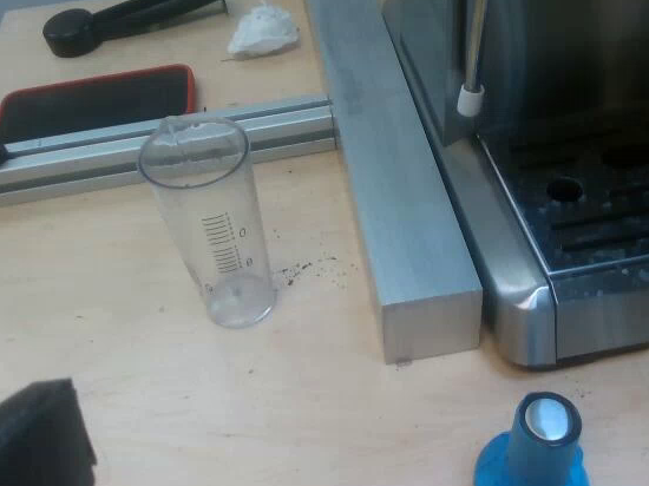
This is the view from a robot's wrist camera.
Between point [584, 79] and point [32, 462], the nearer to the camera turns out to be point [32, 462].
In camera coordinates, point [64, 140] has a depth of 19.6 in.
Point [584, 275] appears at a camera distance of 13.2 in.
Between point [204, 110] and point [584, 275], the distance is 13.0 in.
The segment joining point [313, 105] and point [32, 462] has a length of 16.6 in.
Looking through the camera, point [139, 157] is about 13.4 in away.
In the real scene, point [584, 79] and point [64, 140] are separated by 13.3 in, point to point.
